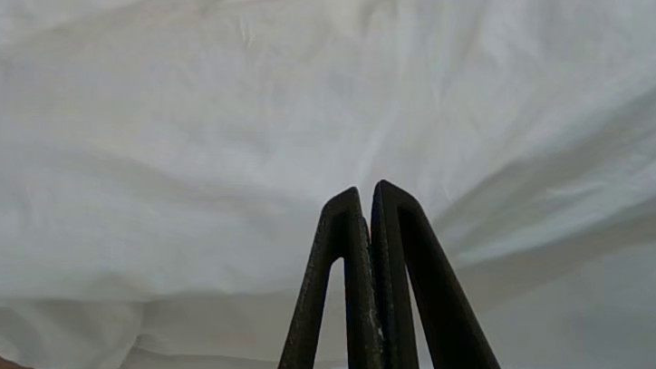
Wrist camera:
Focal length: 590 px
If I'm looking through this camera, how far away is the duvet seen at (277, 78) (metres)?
0.333 m
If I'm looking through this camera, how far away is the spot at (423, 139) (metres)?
0.313 m
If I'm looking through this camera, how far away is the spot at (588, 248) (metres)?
0.400 m
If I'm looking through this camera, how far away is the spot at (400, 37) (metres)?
0.338 m
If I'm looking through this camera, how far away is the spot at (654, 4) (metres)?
0.319 m
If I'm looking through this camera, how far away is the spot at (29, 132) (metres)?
0.346 m
